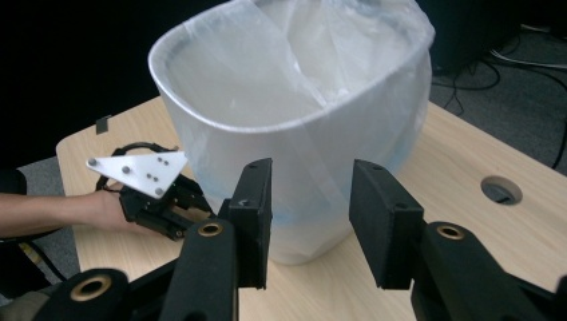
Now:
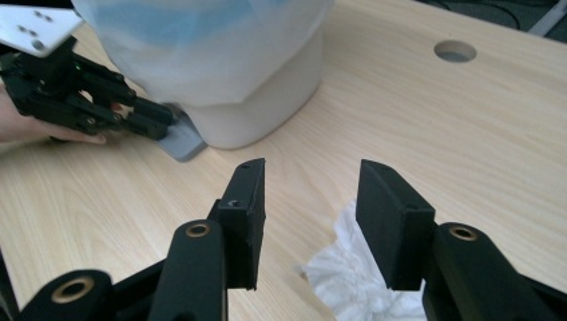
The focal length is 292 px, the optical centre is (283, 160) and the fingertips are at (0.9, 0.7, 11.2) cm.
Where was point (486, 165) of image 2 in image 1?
out of view
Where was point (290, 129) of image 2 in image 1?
[341, 253]
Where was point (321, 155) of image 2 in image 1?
[366, 287]
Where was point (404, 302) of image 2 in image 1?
out of view
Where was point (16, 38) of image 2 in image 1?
[144, 185]
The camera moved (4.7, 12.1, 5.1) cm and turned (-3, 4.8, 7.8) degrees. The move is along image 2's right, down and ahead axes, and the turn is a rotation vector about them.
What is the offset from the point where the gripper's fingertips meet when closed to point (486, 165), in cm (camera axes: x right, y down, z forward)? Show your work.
Match in image 1: out of view, so can't triangulate
Depth ≈ 26.7 cm
Right of the camera ≈ 18.8 cm
Down from the camera ≈ 0.5 cm
Offset = (right, down, depth) − fingertips = (18.8, 0.5, 26.7) − (0.9, 0.7, 11.2) = (17.9, -0.2, 15.5) cm
Between the fingers? no
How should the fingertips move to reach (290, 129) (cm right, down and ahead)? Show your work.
Match in image 1: (341, 253)
Lens distortion: small
Corrected for the turn = (341, 253) rotated by (3, -4.8, -7.8) degrees = (326, 228)
Shift in y = 228 − 129 = 99 px
Pixels from centre = 228 − 160 = 68 px
Depth = (focal length × move down − pixels from centre × move ahead) / shift = (292 × 12.1 − 68 × 5.1) / 99 = (3533.2 − 346.8) / 99 = 3186.4 / 99 = 32.2 cm
Right of the camera = (x − centre x) × depth / focal length = (290 − 283) × 32.2 / 292 = 0.8 cm
Down from the camera = (y − centre y) × depth / focal length = (129 − 160) × 32.2 / 292 = -3.4 cm
Offset = (right, down, depth) − fingertips = (0.8, -3.4, 32.2) − (0.9, 0.7, 11.2) = (-0.1, -4.1, 21.0) cm
Between the fingers? no
